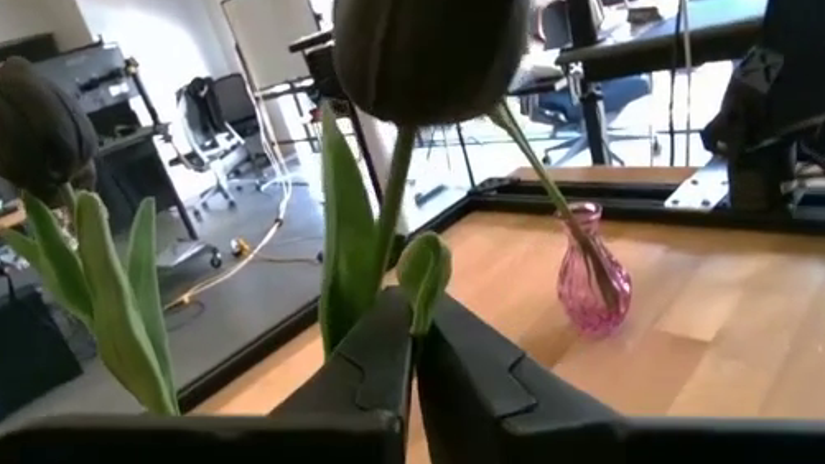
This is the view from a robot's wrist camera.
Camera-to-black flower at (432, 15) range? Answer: ~74 mm
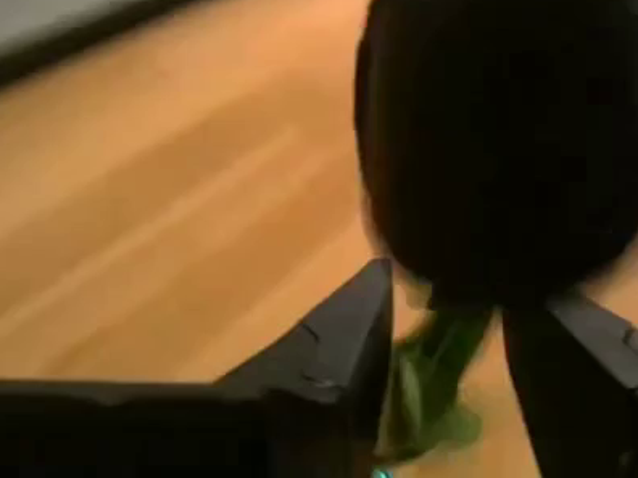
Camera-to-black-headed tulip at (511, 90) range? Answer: ~71 mm
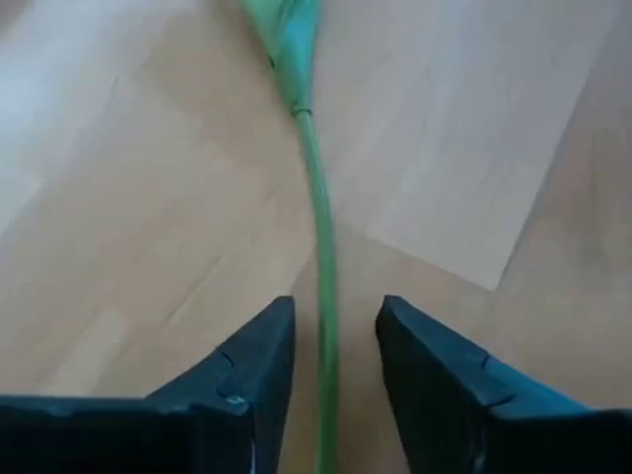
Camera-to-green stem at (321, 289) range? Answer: ~118 mm
